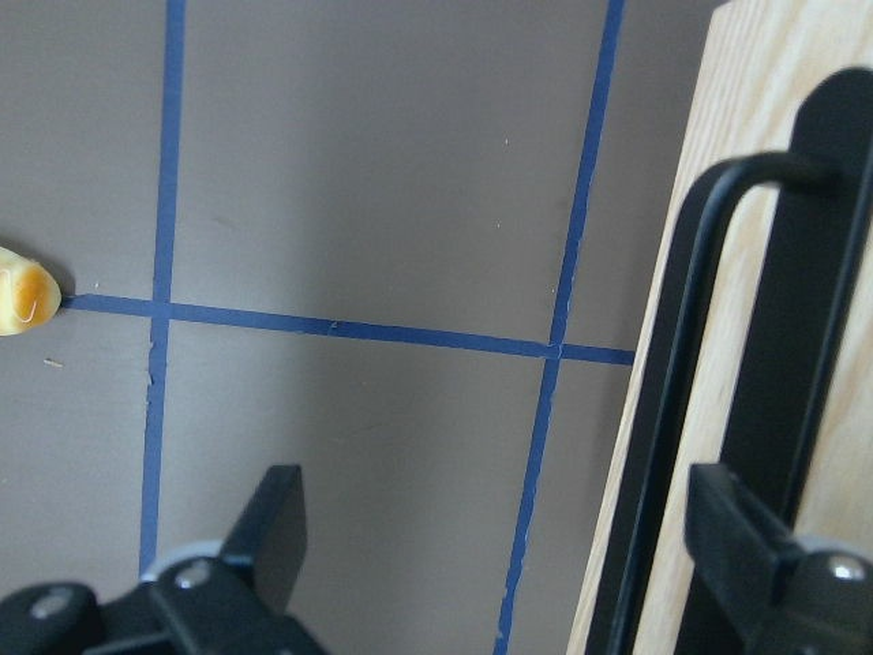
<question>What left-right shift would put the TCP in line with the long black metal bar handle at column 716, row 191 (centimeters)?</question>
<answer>For the long black metal bar handle at column 716, row 191: 4.5 centimeters right.</answer>
